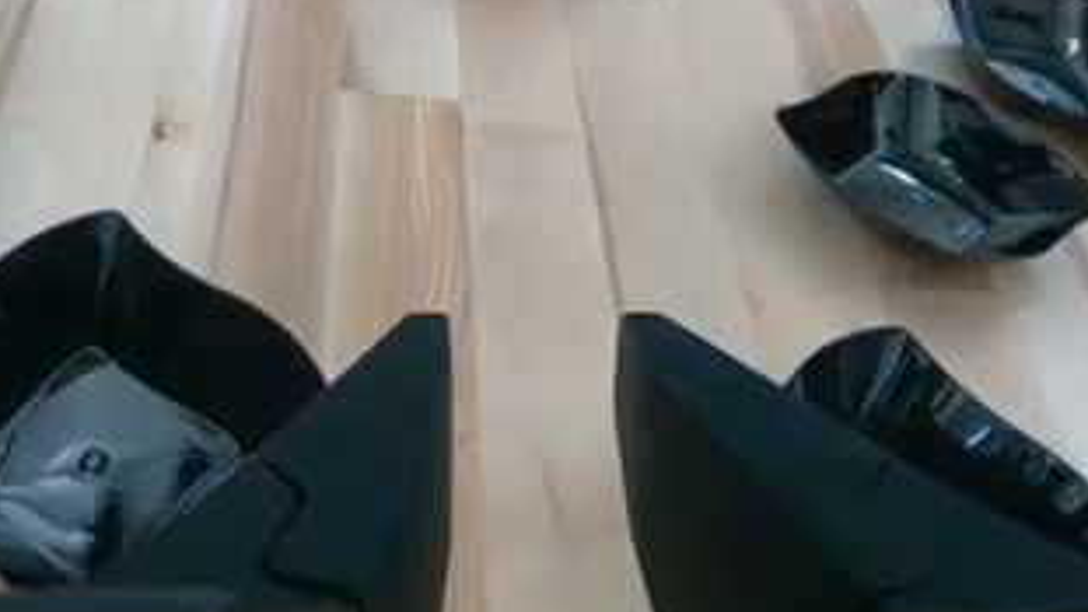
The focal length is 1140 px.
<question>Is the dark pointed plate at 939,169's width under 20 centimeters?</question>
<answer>yes</answer>
